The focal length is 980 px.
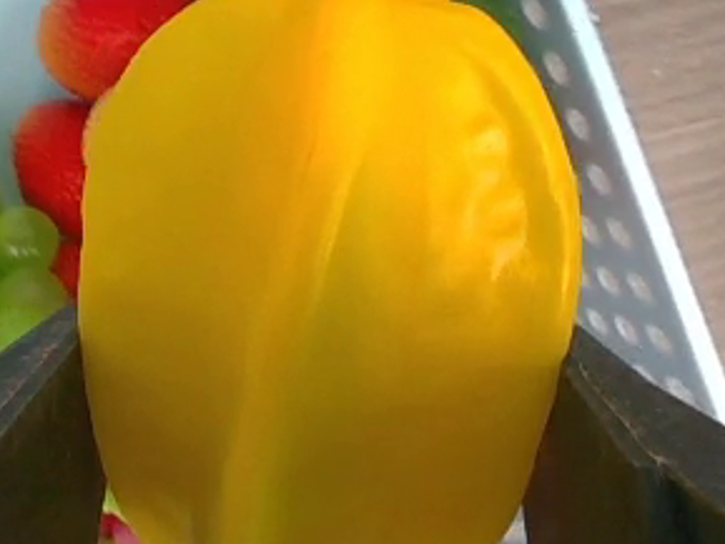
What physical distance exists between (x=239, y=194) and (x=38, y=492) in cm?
3.9

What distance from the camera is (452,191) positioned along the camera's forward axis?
10.8 centimetres

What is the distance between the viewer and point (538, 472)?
12.4 centimetres

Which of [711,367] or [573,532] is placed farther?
[711,367]

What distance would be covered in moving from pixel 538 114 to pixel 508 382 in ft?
0.10

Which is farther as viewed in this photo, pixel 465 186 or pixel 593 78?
pixel 593 78

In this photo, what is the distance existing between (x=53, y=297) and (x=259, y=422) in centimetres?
14.7

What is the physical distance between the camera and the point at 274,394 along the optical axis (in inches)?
4.15

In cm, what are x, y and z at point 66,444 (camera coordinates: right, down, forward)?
(-3.5, 2.0, 11.6)

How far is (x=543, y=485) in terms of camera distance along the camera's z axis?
0.398 feet

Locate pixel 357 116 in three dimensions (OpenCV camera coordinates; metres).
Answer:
(-0.001, -0.017, 0.104)

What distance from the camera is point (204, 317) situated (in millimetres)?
109

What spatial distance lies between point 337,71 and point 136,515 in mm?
62

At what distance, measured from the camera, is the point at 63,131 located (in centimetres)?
25.0

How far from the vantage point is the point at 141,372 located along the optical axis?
115 mm

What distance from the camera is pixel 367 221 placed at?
0.10m

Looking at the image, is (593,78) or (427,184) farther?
(593,78)

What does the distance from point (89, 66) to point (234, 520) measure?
158 millimetres

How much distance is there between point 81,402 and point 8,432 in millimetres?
29

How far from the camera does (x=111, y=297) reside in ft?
0.38

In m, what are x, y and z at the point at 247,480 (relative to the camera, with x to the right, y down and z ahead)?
(-0.013, 0.023, 0.108)
